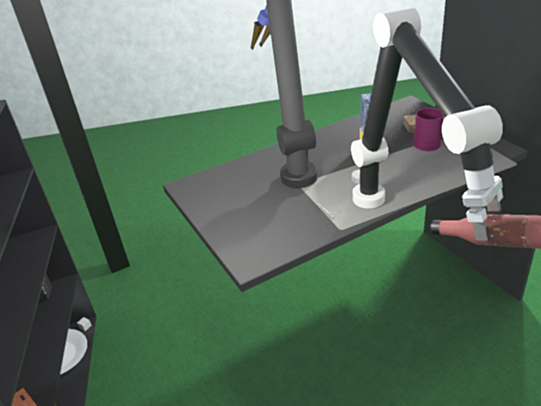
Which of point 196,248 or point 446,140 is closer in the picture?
point 446,140

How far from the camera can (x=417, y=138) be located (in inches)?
67.59

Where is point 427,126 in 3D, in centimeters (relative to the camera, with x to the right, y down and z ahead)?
(50.0, -24.5, 166.6)

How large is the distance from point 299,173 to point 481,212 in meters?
0.74

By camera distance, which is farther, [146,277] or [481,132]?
[146,277]

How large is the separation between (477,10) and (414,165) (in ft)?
2.12

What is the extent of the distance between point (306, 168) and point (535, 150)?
854 millimetres

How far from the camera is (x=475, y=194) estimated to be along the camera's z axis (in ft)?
3.10

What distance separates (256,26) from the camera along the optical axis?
5.554ft

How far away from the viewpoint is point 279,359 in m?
2.05

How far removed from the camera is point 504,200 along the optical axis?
6.670 ft

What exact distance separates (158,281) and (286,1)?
1526mm

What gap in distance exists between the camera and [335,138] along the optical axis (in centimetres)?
184.2

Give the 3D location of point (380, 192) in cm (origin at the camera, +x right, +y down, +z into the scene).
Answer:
(31.4, -3.1, 149.6)

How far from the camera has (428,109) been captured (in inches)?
67.70

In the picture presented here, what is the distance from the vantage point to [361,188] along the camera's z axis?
58.75 inches

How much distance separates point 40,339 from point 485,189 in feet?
5.32

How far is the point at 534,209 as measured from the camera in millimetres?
1915

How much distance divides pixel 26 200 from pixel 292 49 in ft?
3.79

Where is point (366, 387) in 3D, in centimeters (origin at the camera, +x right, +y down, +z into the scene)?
(35.1, 67.2, 190.8)
